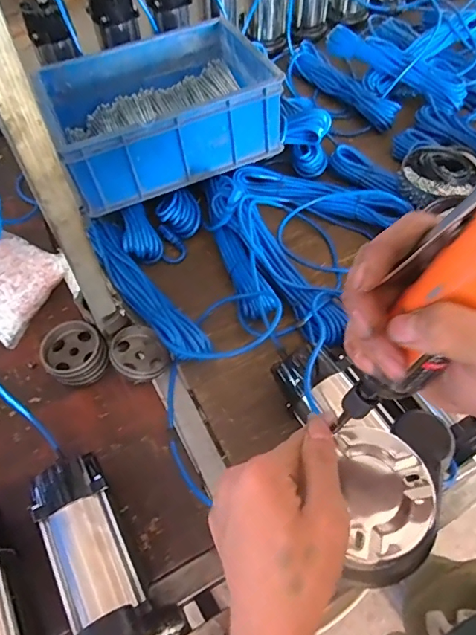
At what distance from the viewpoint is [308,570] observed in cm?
25.6

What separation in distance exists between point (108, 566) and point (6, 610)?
0.117m

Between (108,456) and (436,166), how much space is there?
74.9 centimetres

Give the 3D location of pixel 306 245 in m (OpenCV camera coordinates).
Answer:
(0.125, -0.134, 0.864)

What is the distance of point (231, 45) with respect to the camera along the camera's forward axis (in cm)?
94.6

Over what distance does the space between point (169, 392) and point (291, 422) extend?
0.188 meters

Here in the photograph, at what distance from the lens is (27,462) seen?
0.662 metres

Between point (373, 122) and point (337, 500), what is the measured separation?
963mm

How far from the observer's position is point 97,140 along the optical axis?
2.465 ft

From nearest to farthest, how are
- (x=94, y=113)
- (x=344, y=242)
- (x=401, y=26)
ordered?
(x=344, y=242)
(x=94, y=113)
(x=401, y=26)

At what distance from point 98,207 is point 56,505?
1.660 ft

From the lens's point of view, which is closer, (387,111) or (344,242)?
(344,242)

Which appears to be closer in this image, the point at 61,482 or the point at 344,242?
the point at 61,482

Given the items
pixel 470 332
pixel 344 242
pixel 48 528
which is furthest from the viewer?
pixel 344 242

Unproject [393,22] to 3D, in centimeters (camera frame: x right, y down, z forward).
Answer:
(41.2, -78.3, 124.4)

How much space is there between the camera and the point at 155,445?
2.220 feet

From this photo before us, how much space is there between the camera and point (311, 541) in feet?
0.856

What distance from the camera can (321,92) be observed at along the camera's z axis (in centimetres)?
111.6

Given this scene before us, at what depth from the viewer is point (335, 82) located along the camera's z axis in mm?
1103

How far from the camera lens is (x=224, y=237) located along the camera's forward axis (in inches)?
32.61

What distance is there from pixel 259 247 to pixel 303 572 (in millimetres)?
588

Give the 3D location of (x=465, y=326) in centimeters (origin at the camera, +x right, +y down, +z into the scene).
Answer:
(9.6, 0.4, 19.9)
